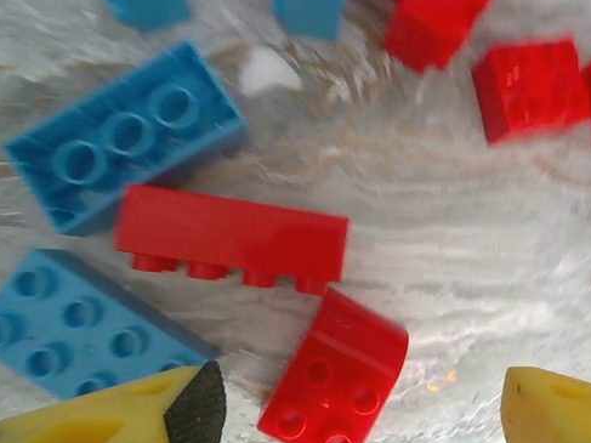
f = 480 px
Would it be false to say the small red brick at [334, 396] is to the right of the long red brick at [229, 240] from the camera's view?
Answer:
no
Which is nearer to bumping into the top border of the picture: the small red brick at [334, 396] or the long red brick at [229, 240]?
Answer:
the long red brick
From the camera's perspective, is 'to the right of the long red brick at [229, 240]' a wrong description of where the small red brick at [334, 396] is?
Answer:
no
